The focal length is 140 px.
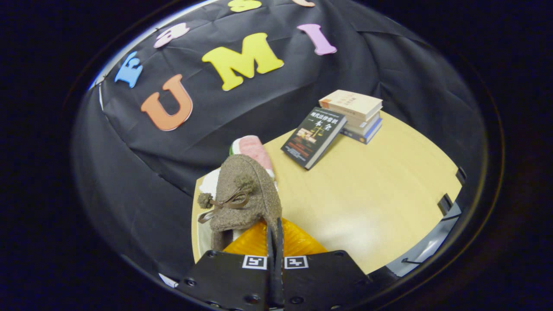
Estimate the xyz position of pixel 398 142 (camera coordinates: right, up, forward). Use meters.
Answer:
(0.488, 0.073, 0.414)

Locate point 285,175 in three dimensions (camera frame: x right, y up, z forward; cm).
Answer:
(1.9, -7.9, 54.6)

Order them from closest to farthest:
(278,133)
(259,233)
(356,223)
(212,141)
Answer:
(259,233) < (356,223) < (212,141) < (278,133)

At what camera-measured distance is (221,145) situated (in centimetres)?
77.4

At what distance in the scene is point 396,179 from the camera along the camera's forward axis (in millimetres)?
320

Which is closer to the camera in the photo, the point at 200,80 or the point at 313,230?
the point at 313,230

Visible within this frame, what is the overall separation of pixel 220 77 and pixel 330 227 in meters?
0.842

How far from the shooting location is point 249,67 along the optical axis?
0.545 m

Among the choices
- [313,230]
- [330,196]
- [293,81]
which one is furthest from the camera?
[293,81]

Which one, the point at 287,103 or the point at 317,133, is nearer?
the point at 317,133

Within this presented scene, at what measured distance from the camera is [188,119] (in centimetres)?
61.7

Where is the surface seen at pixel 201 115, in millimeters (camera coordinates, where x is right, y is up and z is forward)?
(-426, 263, 631)

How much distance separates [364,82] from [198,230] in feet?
4.225

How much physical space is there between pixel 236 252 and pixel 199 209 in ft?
2.197

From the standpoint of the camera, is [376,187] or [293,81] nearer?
[376,187]

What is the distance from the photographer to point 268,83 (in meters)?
0.631

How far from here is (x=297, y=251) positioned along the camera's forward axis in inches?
3.02

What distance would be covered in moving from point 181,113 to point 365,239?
98.6cm

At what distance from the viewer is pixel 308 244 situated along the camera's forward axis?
84 millimetres

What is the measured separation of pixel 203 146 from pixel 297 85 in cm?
68.3

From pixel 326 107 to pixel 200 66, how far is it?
69.9 centimetres

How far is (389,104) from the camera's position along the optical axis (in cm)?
76.6

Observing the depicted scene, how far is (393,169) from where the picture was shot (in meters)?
0.351
